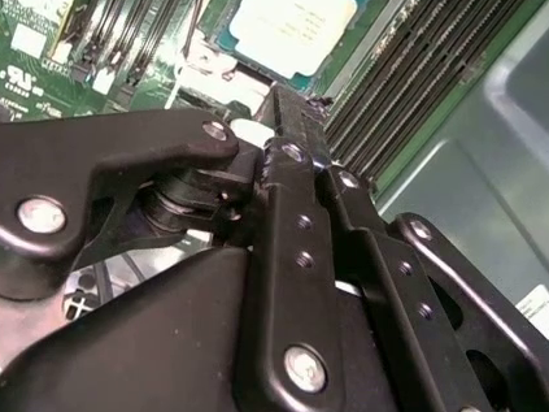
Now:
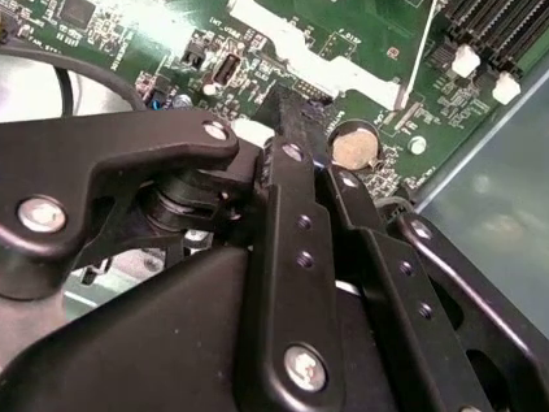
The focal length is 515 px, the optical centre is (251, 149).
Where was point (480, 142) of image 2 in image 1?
hidden
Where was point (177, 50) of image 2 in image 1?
hidden
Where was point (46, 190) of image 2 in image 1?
on the gripper
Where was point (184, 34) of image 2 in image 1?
hidden
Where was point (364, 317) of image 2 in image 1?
on the gripper
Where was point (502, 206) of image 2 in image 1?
hidden
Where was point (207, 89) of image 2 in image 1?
hidden
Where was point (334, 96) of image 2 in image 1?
hidden
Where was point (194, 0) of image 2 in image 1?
hidden
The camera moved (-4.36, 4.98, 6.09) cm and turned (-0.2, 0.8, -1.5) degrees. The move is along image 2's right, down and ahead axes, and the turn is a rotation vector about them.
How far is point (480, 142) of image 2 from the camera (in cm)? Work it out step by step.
Match in image 1: hidden, so can't triangulate
Depth ≈ 21.2 cm
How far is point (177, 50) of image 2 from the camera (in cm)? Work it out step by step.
Match in image 1: hidden, so can't triangulate
Depth ≈ 20.0 cm
